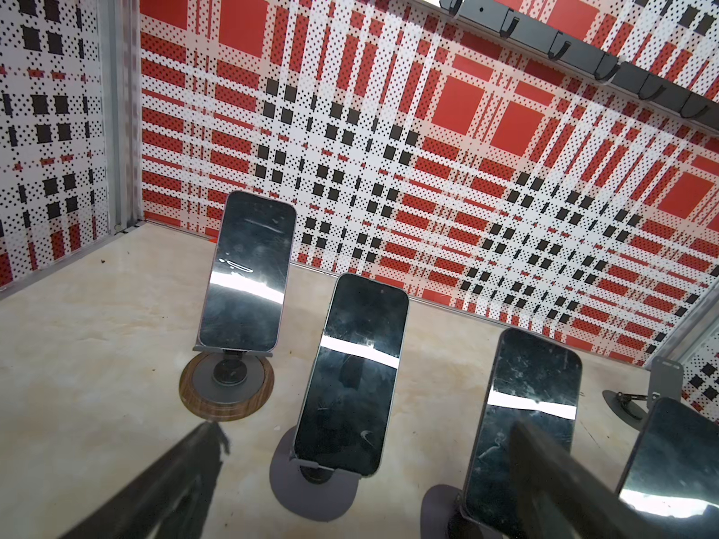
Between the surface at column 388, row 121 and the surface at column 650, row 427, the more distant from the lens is the surface at column 388, row 121.
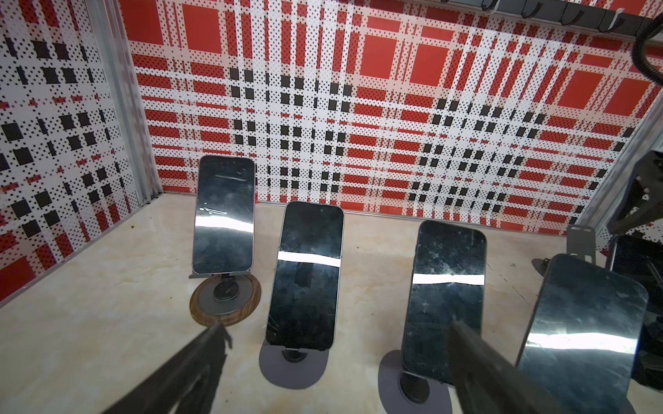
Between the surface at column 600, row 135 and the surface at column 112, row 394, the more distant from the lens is the surface at column 600, row 135.
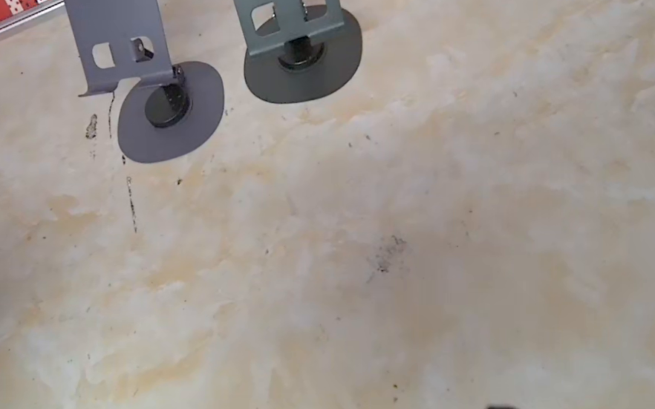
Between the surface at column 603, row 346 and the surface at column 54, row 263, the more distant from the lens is the surface at column 54, row 263.
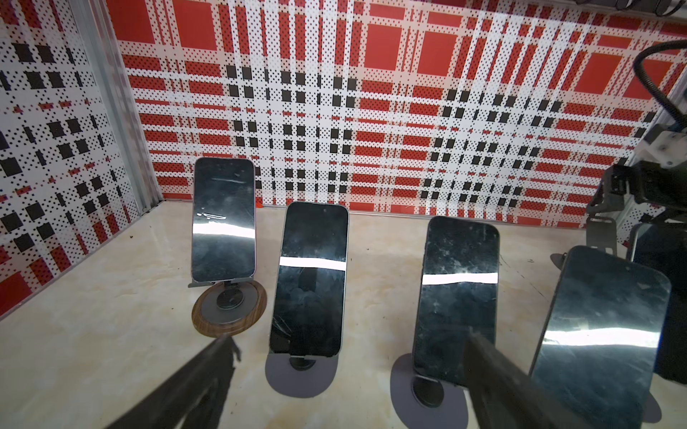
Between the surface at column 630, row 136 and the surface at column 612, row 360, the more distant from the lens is the surface at column 630, row 136.
